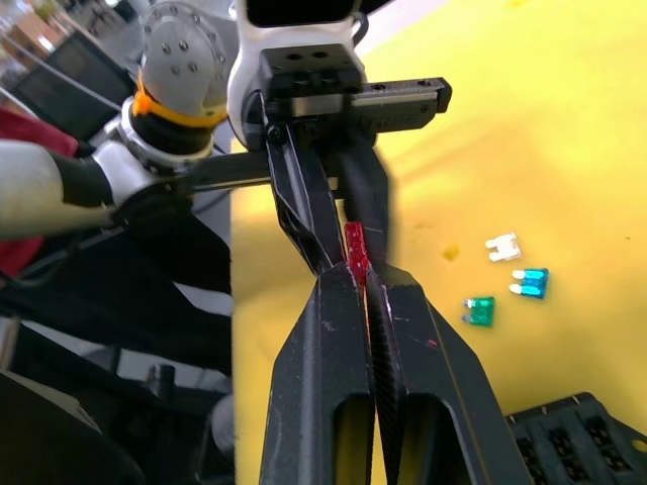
### How wide should I open the fingers to get around the white fuse at (x=501, y=246)?
around 17 millimetres

### How far does the blue fuse at (x=532, y=282) lie from the point of view of this shot?
around 226 millimetres

### Which has the lower depth value, the white fuse at (x=501, y=246) or the small red fuse at (x=355, y=254)?
the small red fuse

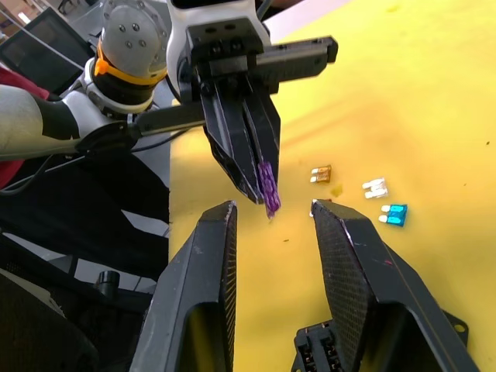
### How wide should I open the fingers to get around the grey fuse?
around 18 millimetres

### How far does the grey fuse lie from the point of view of this shot?
around 254 millimetres

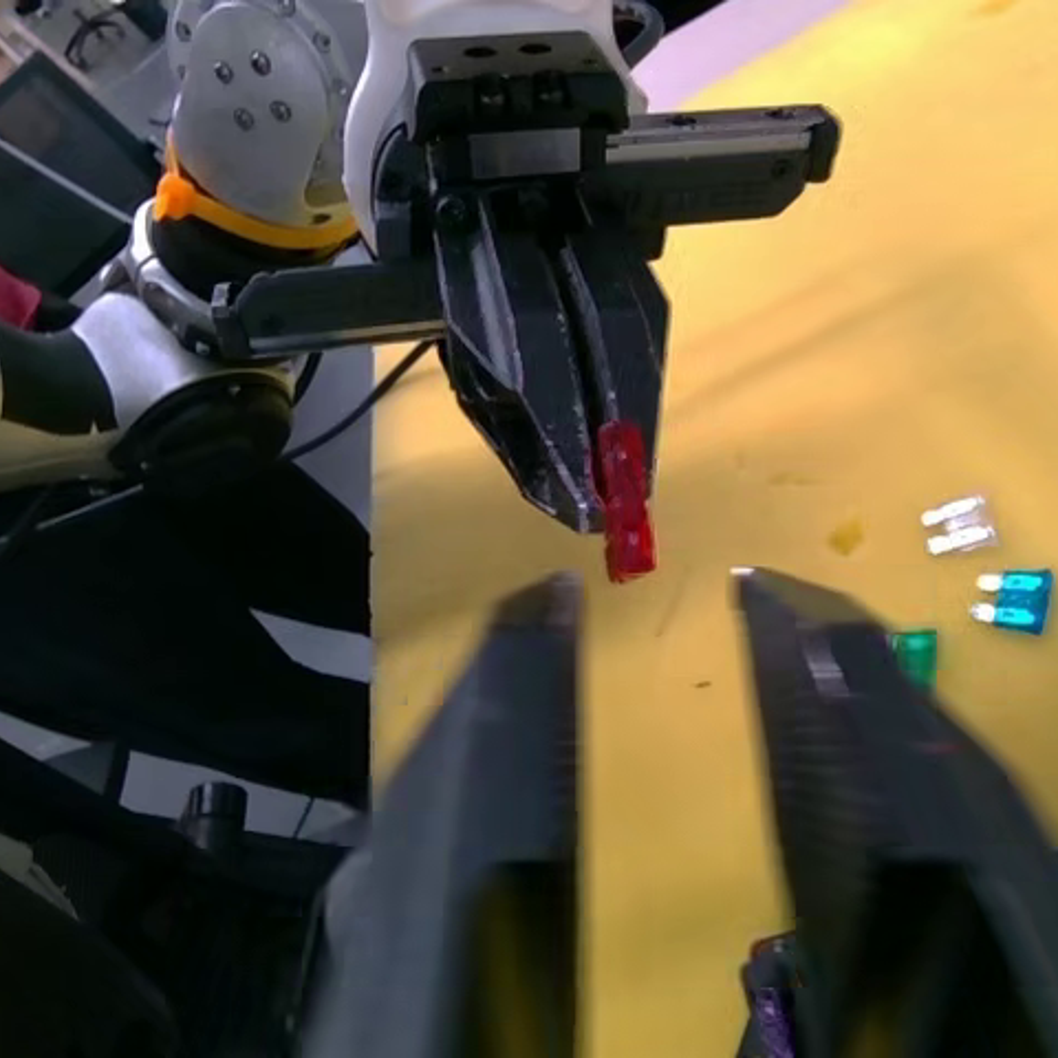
### How wide should I open the fingers to get around the teal fuse at (x=1019, y=602)?
around 20 millimetres

### How far does the pale grey fuse at (x=959, y=527) lie from the point of view of this shot?
around 255 millimetres

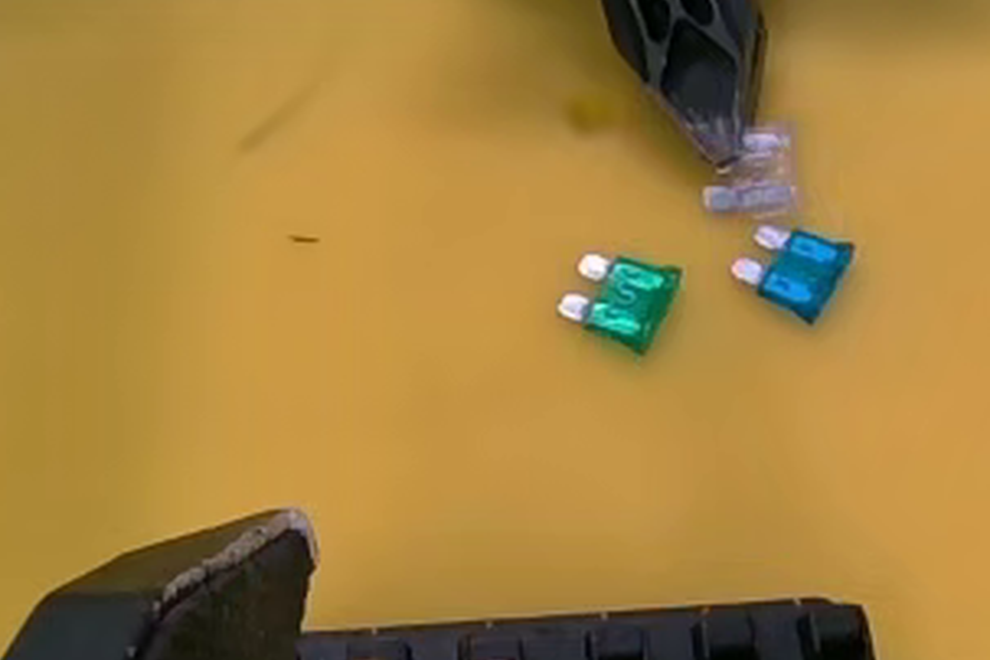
### How wide should I open the fingers to get around the green fuse at (x=628, y=305)?
around 19 millimetres

### How far does the teal fuse at (x=798, y=266) lie from the point of view of this shot?
around 238 millimetres

